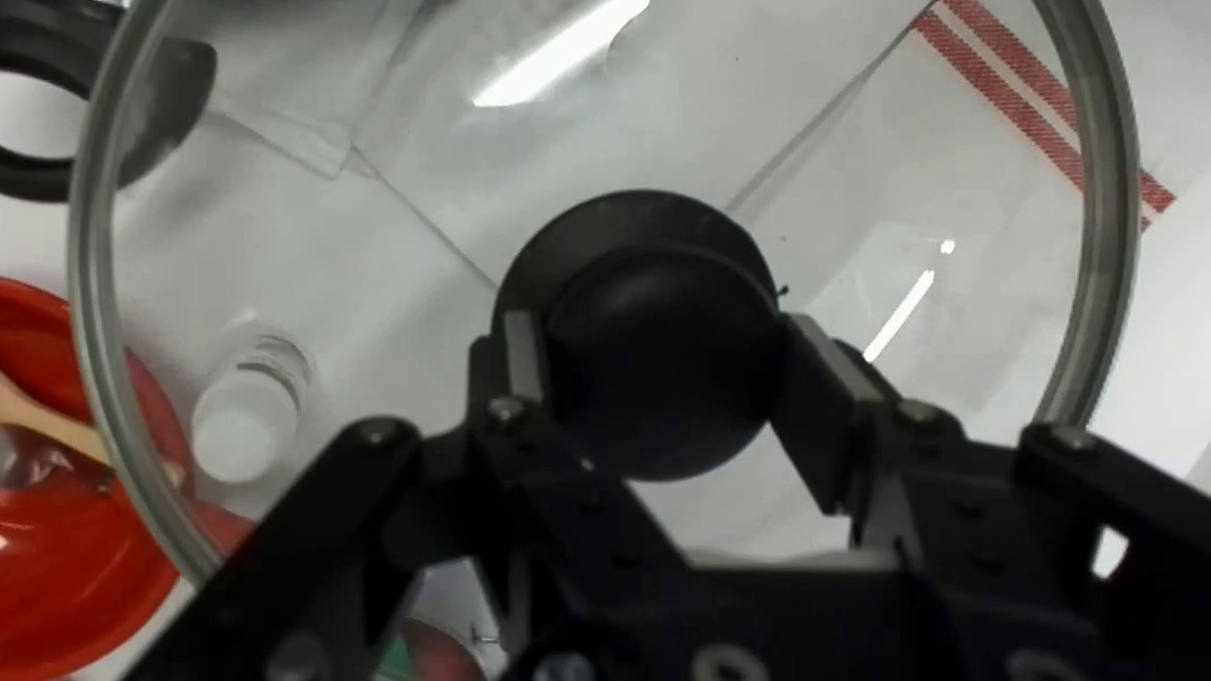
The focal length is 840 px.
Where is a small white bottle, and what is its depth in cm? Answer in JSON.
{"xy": [258, 392], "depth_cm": 30.7}
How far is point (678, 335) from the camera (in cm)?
15.1
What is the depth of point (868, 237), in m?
0.361
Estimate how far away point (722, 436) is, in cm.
15.5
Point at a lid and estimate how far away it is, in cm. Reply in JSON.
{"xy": [704, 30], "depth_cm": 33.8}
